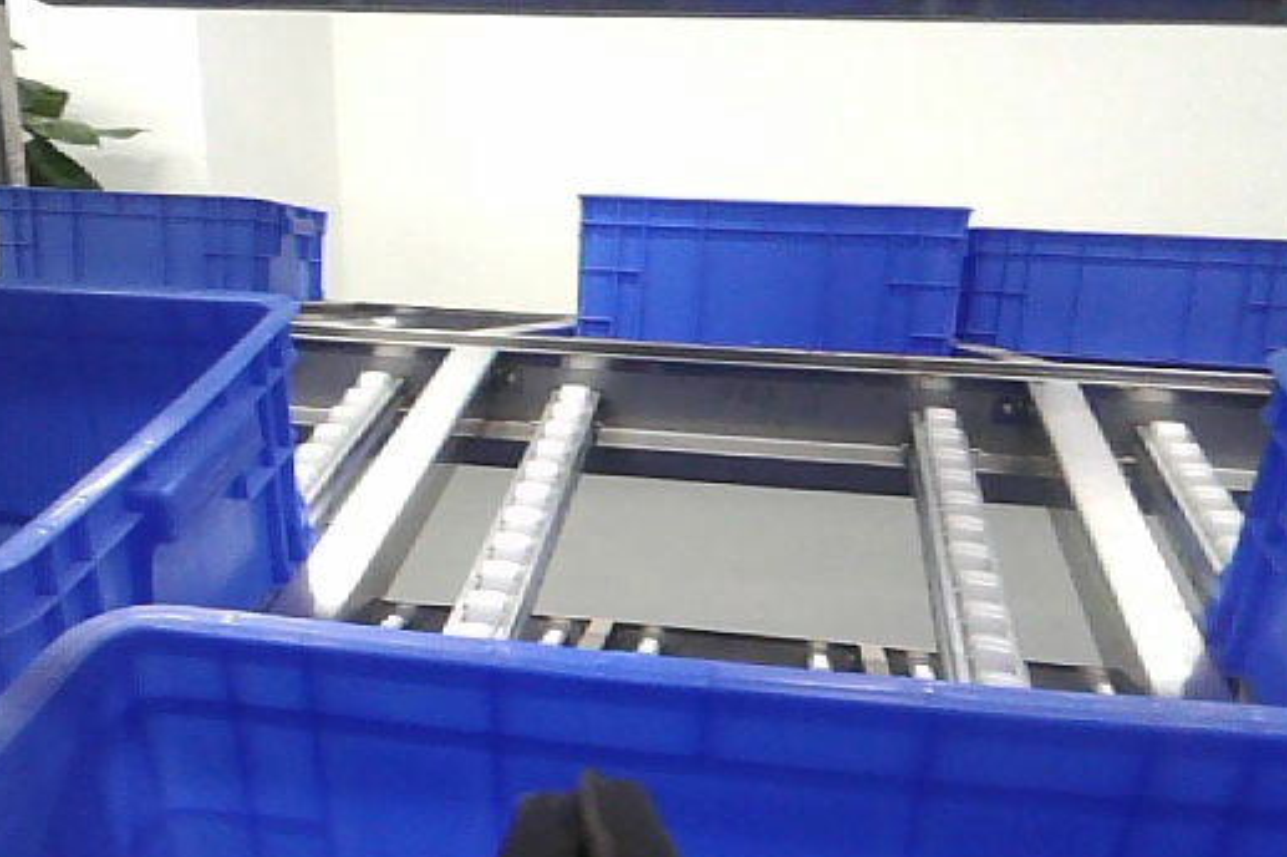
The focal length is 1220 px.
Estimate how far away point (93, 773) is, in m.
0.40
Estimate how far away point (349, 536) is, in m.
0.74
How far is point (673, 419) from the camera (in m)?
0.97
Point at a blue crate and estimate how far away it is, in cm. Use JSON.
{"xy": [745, 275], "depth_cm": 120.3}
